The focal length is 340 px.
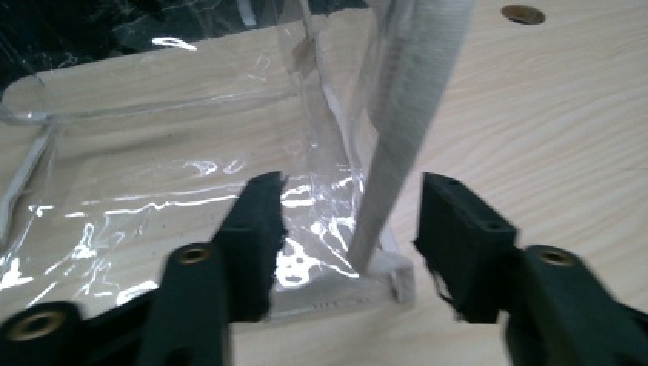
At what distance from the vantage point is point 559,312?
2.11 inches

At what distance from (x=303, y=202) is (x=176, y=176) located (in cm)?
9.9

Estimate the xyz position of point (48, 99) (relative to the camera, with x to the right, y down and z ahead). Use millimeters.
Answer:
(-253, -77, 304)

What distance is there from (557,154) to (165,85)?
1.135ft

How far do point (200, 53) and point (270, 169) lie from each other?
184 mm

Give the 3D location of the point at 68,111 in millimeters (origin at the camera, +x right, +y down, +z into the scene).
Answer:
(-227, -64, 294)

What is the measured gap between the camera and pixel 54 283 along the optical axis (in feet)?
0.651

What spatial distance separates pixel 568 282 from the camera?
0.060 metres

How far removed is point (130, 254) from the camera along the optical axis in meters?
0.209

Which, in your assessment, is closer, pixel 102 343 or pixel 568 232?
pixel 102 343

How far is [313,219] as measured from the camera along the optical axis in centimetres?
22.5

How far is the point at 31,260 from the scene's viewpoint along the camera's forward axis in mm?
208

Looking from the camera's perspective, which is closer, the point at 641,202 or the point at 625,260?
the point at 625,260

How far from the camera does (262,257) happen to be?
2.99 inches

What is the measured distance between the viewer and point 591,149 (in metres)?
0.263

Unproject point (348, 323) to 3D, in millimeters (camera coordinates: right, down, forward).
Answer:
(14, 78, 183)

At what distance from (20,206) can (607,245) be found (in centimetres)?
39.5

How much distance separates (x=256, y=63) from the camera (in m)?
0.337

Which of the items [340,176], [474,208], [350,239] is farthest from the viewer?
[340,176]

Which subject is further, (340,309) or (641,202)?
(641,202)

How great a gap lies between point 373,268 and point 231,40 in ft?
0.964

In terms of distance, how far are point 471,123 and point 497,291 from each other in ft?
0.771

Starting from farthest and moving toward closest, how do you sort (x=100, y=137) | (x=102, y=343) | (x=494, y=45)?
(x=494, y=45), (x=100, y=137), (x=102, y=343)
